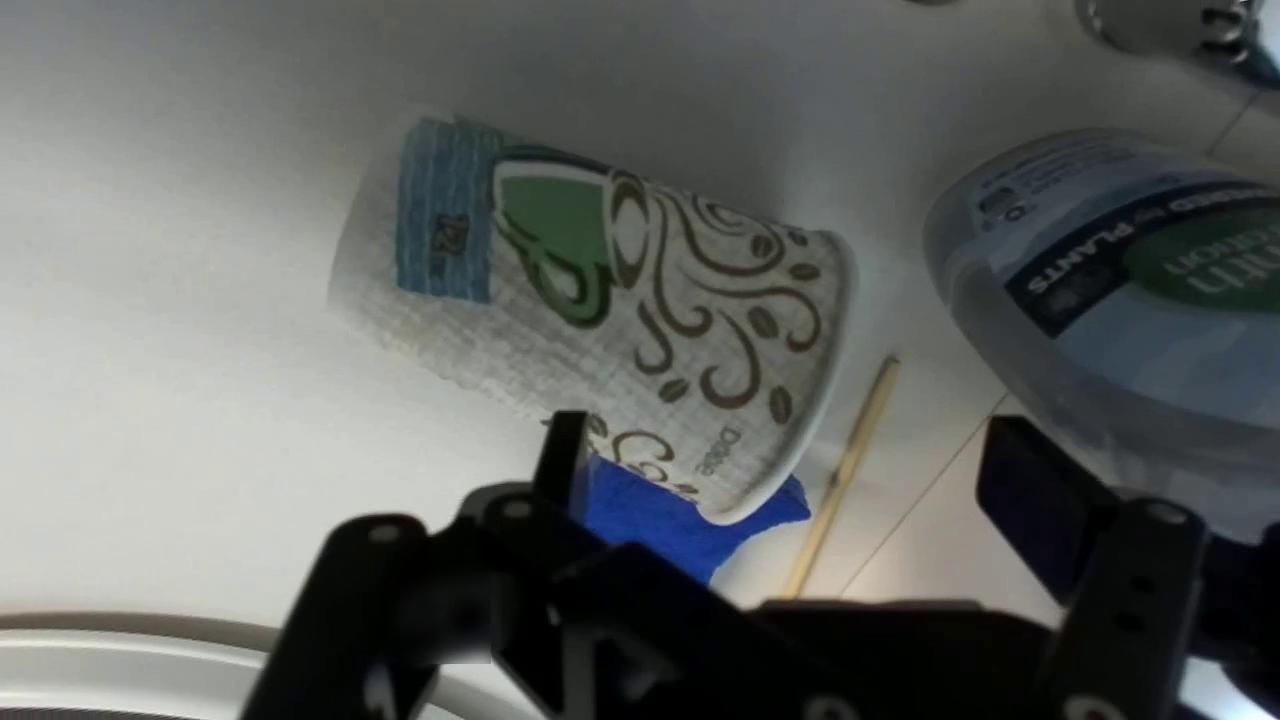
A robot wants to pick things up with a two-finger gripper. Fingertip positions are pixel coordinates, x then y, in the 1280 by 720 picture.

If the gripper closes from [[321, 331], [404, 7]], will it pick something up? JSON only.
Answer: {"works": false, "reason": "slips"}

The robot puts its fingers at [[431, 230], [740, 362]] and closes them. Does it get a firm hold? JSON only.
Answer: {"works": false, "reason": "too_narrow"}

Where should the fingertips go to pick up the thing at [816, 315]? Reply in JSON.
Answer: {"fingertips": [[540, 429], [675, 145]]}

